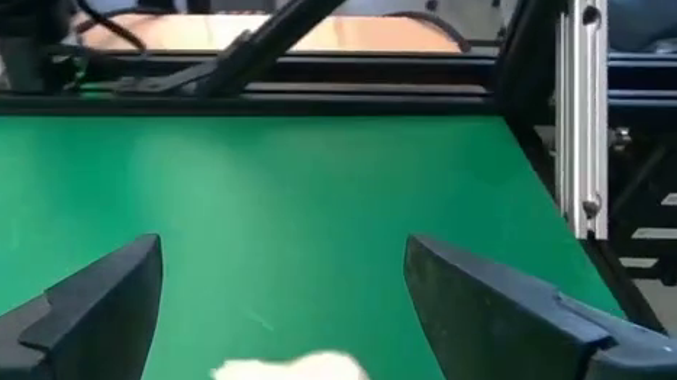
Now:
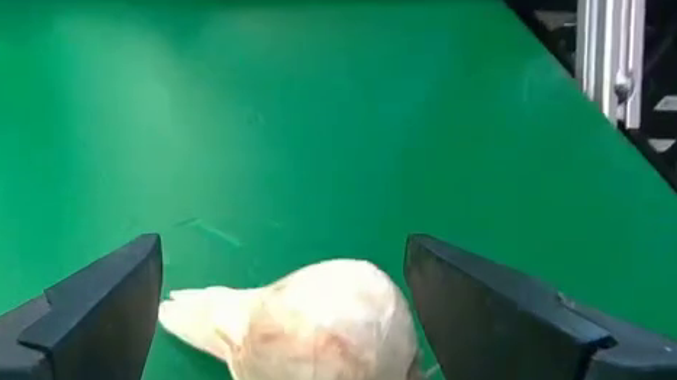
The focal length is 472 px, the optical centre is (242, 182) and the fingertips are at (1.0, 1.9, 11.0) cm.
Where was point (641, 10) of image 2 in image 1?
[604, 131]
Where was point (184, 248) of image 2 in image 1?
[233, 328]
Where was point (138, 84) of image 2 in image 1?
[205, 187]
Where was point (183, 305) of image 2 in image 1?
[230, 374]
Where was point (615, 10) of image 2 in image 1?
[581, 131]
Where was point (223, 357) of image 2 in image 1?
out of view
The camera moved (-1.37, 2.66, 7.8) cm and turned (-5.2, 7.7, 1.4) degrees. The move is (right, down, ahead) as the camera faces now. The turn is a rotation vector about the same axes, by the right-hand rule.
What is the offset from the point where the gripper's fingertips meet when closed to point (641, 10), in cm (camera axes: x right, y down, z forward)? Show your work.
Match in image 1: (604, 131)
Lens distortion: small
With the camera's turn undone = (604, 131) rotated by (5.2, -7.7, -1.4) degrees = (515, 86)
Parallax in x = 515 - 641 = -126 px
Pixels from centre = 515 - 242 = 273 px
Depth = (focal length * move right - pixels from centre * move ahead) / parallax = (472 * (-1.37) - 273 * 7.8) / (-126) = (-646.64 - 2129.4) / (-126) = -2776.04 / (-126) = 22.0 cm
Right of the camera ≈ 18.8 cm
Down from the camera ≈ -8.1 cm
From the fingertips = (right, down, depth) - fingertips = (18.8, -8.1, 22.0) - (1.0, 1.9, 11.0) = (17.8, -10.0, 11.0) cm
Between the fingers? no
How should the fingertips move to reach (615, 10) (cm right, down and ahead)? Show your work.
Match in image 1: (581, 131)
Lens distortion: small
With the camera's turn undone = (581, 131) rotated by (5.2, -7.7, -1.4) degrees = (495, 86)
Parallax in x = 495 - 615 = -120 px
Pixels from centre = 495 - 242 = 253 px
Depth = (focal length * move right - pixels from centre * move ahead) / parallax = (472 * (-1.37) - 253 * 7.8) / (-120) = (-646.64 - 1973.4) / (-120) = -2620.04 / (-120) = 21.8 cm
Right of the camera ≈ 17.5 cm
Down from the camera ≈ -8.0 cm
From the fingertips = (right, down, depth) - fingertips = (17.5, -8.0, 21.8) - (1.0, 1.9, 11.0) = (16.5, -9.9, 10.8) cm
Between the fingers? no
